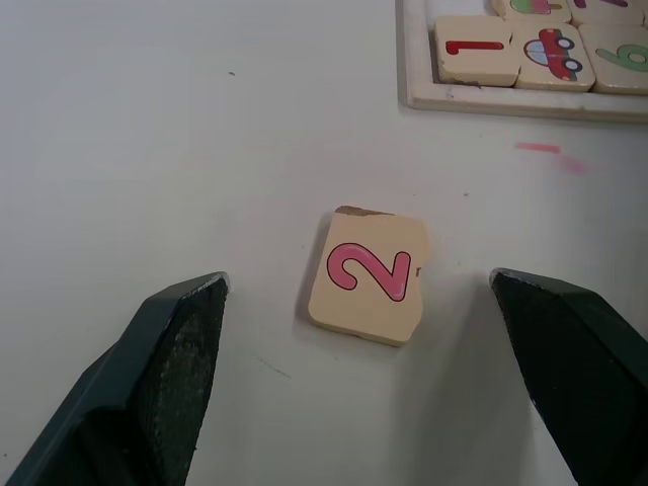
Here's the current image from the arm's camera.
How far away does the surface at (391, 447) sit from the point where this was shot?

3.4 inches.

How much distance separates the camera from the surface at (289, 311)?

4.0 inches.

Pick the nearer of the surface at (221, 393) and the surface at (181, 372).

The surface at (181, 372).

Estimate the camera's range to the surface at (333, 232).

4.3 inches.

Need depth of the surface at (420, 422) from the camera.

3.5 inches.

